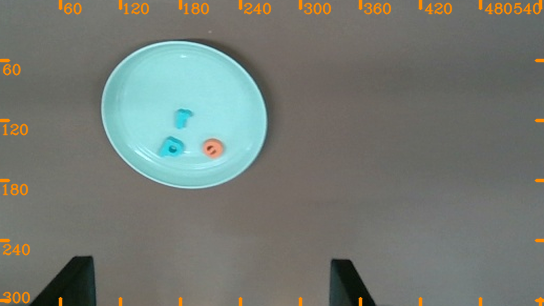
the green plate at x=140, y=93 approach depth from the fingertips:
13.3 inches
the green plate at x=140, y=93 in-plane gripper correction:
Left 4.4 inches, up 2.1 inches
